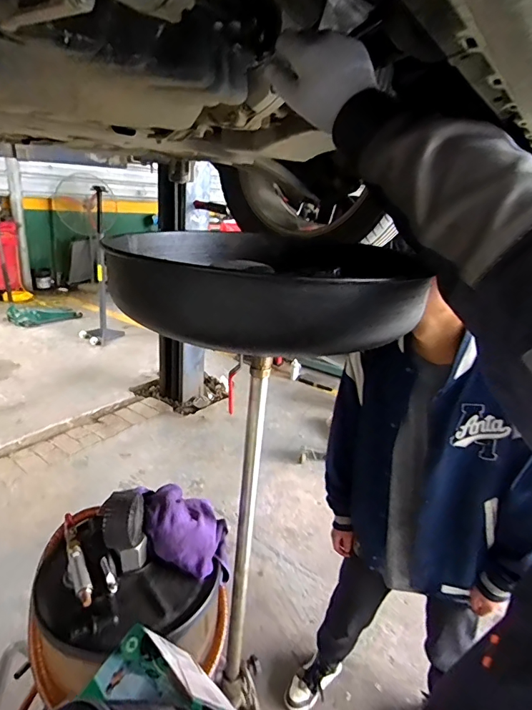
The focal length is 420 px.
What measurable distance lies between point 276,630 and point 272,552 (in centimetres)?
41.6

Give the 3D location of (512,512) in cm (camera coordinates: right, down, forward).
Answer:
(51.5, 32.8, 88.6)

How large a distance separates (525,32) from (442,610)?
1.427 meters

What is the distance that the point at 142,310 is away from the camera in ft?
1.371

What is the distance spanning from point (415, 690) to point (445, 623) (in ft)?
1.715

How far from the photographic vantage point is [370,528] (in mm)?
1053

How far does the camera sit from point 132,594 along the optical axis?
572 mm

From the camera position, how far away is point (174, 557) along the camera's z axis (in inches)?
23.67

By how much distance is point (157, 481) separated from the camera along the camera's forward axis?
88.76 inches

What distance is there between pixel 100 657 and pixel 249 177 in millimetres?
1296

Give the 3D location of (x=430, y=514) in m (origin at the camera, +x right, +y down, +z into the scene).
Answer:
(0.379, 0.367, 0.978)

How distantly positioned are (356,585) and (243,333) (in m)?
1.129

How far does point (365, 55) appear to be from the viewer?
463mm

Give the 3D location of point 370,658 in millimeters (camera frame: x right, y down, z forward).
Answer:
(404, 1172, 1637)

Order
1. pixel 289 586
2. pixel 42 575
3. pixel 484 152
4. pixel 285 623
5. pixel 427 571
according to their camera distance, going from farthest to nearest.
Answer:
pixel 289 586
pixel 285 623
pixel 427 571
pixel 42 575
pixel 484 152

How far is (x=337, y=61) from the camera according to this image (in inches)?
18.29

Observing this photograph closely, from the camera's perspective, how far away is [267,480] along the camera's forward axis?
2.658 metres

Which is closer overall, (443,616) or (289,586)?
(443,616)

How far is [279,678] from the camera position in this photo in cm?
148.5

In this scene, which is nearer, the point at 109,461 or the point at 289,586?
the point at 289,586

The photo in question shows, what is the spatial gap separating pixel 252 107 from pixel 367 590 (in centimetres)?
122.6

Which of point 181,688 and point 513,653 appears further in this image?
point 181,688

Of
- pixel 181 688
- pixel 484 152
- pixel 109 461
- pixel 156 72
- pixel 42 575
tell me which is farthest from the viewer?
pixel 109 461
